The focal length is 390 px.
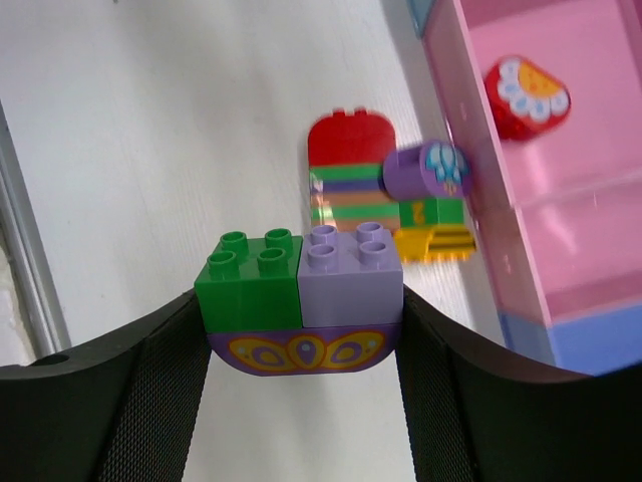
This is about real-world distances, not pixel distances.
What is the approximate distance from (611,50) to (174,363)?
37.9 cm

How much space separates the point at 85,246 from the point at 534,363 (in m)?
0.343

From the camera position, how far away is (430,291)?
30.9 centimetres

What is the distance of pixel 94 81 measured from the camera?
0.326 metres

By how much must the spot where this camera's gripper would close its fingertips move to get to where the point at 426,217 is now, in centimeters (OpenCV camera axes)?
(7.7, -3.6, 11.3)

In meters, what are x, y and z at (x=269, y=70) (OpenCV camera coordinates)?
(-0.042, -0.143, 0.319)

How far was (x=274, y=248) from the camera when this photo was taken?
0.127m

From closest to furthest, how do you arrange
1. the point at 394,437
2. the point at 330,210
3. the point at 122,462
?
the point at 122,462, the point at 330,210, the point at 394,437

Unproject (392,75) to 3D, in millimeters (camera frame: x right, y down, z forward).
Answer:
(57, -137, 314)

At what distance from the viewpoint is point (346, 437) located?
310 millimetres

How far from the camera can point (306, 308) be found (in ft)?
0.394

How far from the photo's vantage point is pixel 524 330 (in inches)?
10.43

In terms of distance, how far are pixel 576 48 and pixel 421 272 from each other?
213 mm

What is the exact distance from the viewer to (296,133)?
1.039ft

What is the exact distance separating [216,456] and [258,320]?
0.819 ft

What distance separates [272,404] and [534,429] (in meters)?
0.286

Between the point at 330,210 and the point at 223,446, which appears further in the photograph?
the point at 223,446

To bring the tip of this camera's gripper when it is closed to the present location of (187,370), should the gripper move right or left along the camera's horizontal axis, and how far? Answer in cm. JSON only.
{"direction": "left", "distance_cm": 3.2}

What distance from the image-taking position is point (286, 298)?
11.9 cm

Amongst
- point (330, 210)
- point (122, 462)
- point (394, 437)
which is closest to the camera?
point (122, 462)

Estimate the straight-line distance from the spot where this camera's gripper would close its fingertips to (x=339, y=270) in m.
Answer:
0.035

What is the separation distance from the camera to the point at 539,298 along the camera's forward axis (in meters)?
0.231

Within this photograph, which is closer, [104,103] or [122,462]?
[122,462]

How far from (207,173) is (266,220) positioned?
0.062 metres

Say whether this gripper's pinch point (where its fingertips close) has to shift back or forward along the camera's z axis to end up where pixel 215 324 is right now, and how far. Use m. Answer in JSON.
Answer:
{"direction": "back", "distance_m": 0.027}

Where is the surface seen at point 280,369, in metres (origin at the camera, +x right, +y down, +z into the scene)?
(-0.013, 0.040, 0.129)
